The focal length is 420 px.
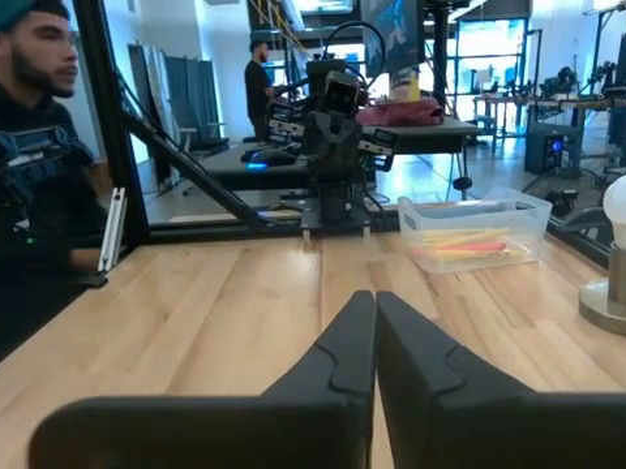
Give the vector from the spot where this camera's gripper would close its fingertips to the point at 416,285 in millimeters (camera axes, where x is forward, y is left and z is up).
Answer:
(436, -119, -48)

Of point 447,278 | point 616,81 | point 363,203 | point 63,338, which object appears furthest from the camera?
point 616,81

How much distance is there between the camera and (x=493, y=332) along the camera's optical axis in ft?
1.411

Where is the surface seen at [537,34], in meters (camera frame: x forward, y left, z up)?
(4.060, -2.238, 1.989)

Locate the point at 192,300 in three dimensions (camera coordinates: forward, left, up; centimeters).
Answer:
(55.1, 15.4, -8.5)

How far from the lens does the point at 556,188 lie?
2839 mm

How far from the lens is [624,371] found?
1.173 feet

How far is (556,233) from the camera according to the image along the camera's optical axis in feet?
2.182

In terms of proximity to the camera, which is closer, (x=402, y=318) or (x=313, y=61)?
(x=402, y=318)

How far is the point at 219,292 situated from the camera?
566 millimetres

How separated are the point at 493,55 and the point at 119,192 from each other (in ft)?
14.698

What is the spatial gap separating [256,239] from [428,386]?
0.714 meters

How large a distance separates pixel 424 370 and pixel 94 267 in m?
0.731

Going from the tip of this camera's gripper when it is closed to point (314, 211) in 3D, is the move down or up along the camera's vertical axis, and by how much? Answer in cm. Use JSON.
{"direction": "up", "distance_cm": 6.2}

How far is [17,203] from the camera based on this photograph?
29.83 inches

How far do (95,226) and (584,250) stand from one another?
33.46 inches

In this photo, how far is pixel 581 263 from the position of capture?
566mm

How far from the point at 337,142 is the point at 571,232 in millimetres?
401

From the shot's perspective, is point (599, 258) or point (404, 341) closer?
point (404, 341)

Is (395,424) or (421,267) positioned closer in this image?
(395,424)

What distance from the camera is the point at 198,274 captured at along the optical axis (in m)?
0.629

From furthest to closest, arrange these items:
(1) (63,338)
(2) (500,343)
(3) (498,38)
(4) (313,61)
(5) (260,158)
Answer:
(3) (498,38) → (5) (260,158) → (4) (313,61) → (1) (63,338) → (2) (500,343)

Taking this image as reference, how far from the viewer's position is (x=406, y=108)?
1078 millimetres

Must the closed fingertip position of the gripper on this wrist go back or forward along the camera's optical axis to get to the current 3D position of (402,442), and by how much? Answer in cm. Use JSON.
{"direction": "back", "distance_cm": 3.2}

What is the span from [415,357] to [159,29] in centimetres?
481.0

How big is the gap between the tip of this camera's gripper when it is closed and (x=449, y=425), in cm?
5.4

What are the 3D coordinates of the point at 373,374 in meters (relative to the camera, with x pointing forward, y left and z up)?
(0.065, -0.010, -0.022)
